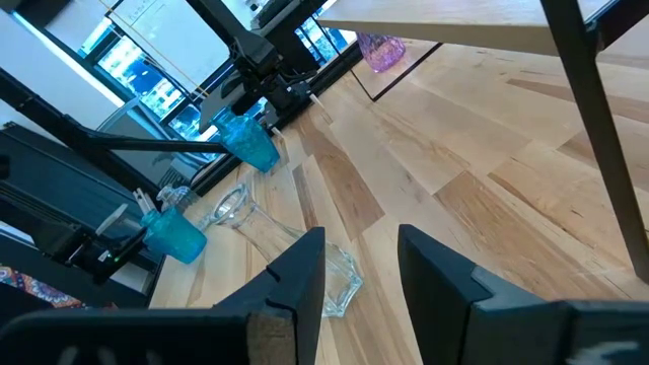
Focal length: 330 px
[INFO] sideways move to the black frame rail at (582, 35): Right 6.0 centimetres
